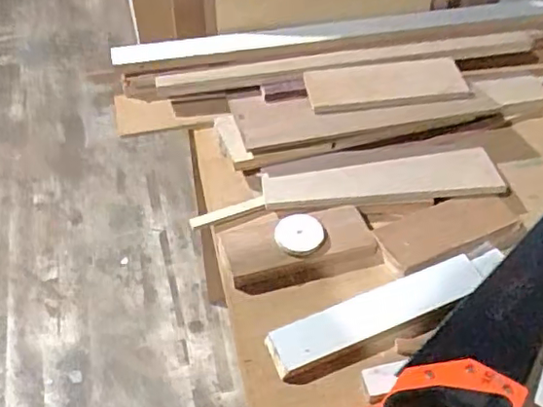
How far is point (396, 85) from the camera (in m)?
0.826
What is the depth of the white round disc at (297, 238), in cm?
70.8
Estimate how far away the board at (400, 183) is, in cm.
76.5
